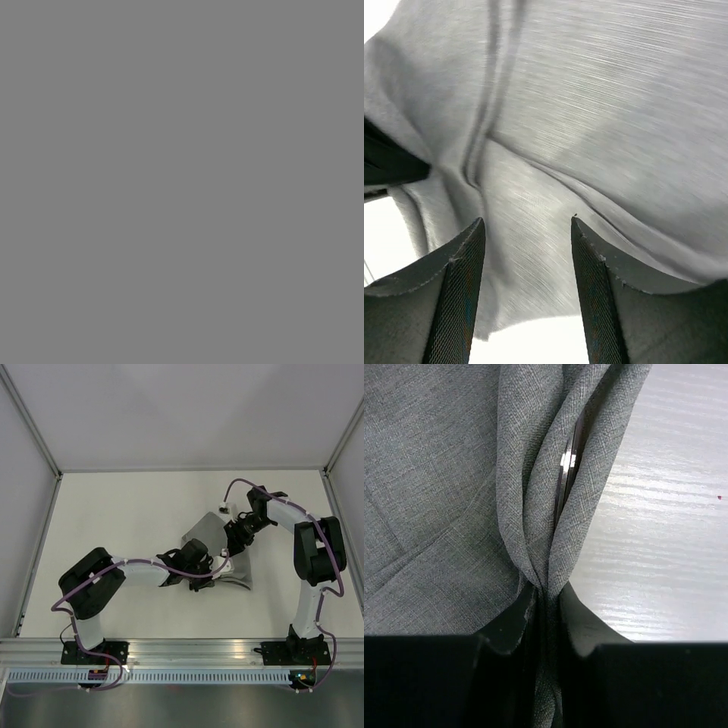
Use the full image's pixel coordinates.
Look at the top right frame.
what's the forward distance to the napkin at (631, 114) from the fingertips along the tool axis
a. 0.028 m b. 0.040 m
Answer: b
Is the napkin at (631, 114) rightward of where the gripper currently is?
a. Yes b. No
Answer: a
